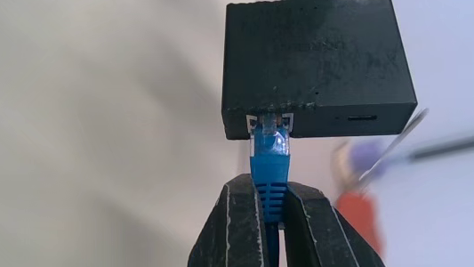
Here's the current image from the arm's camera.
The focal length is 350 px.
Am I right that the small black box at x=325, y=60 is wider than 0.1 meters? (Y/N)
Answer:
N
